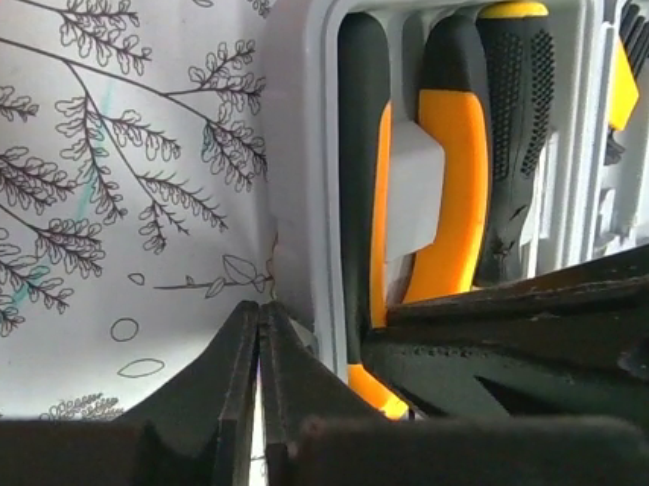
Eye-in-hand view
Q: Who is nearer to the camera, the point at x=360, y=47 or the point at x=546, y=385?
1) the point at x=360, y=47
2) the point at x=546, y=385
A: 2
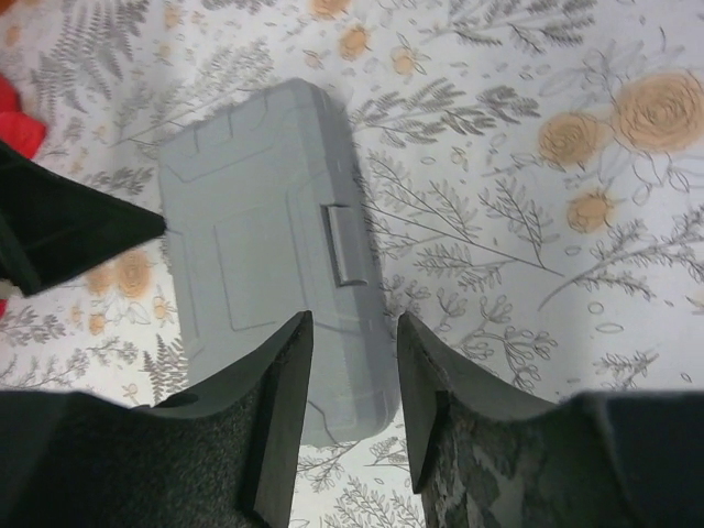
Q: Who is nearer to the camera, the point at x=363, y=299 or the point at x=436, y=424?
1) the point at x=363, y=299
2) the point at x=436, y=424
A: 2
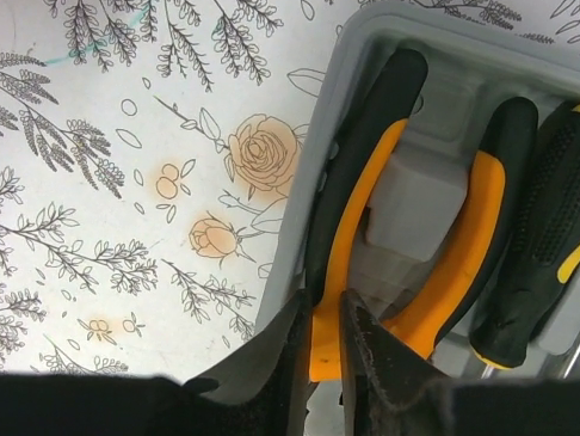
Q: Who is nearer to the camera, the point at x=553, y=47 or the point at x=383, y=352?
1) the point at x=553, y=47
2) the point at x=383, y=352
A: 2
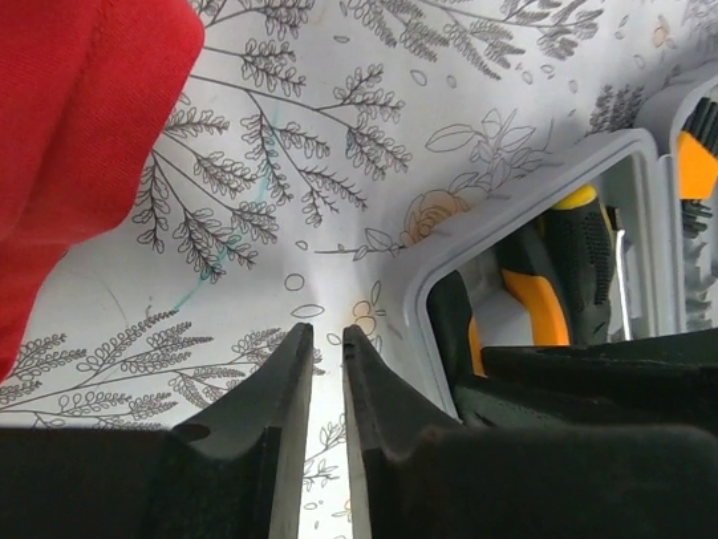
Q: Who is nearer to the camera, the point at x=297, y=331 or the point at x=613, y=148?
1) the point at x=613, y=148
2) the point at x=297, y=331
A: 2
